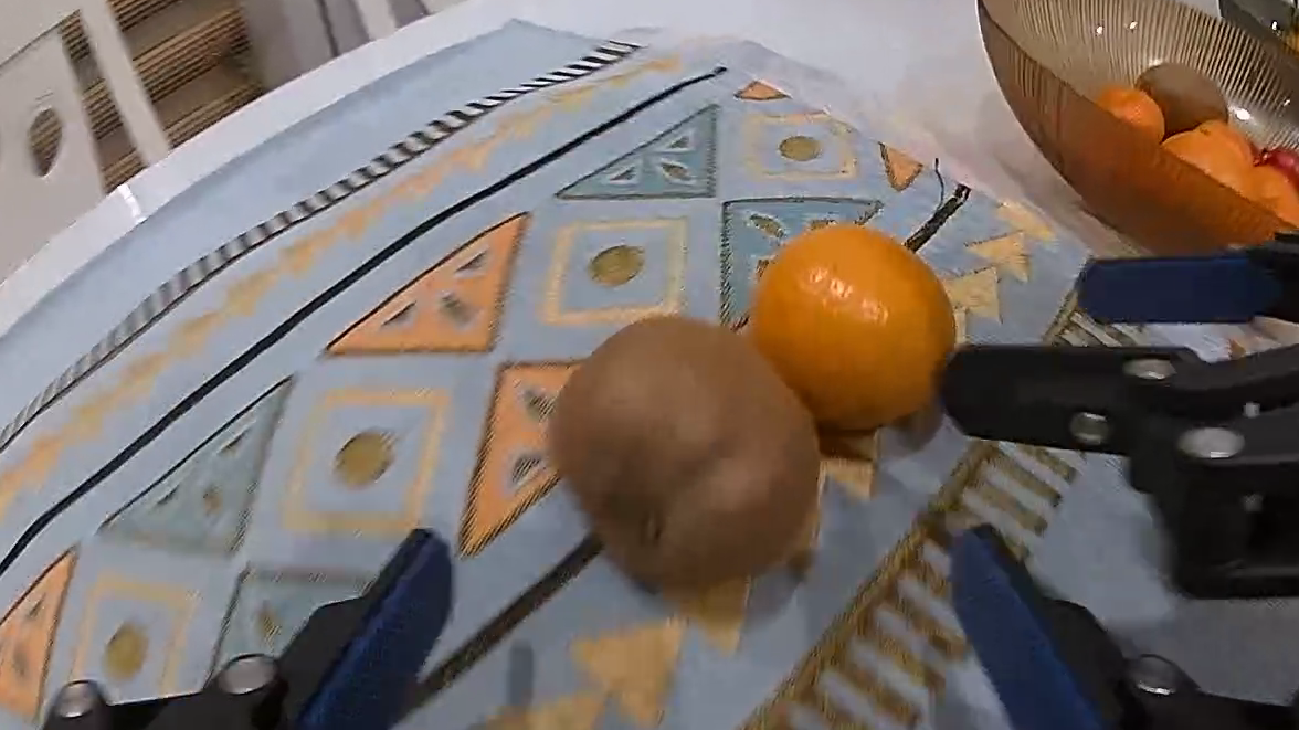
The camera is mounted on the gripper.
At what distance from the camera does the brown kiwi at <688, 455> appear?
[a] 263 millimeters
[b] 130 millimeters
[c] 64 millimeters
b
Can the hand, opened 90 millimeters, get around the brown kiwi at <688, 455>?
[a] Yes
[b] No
a
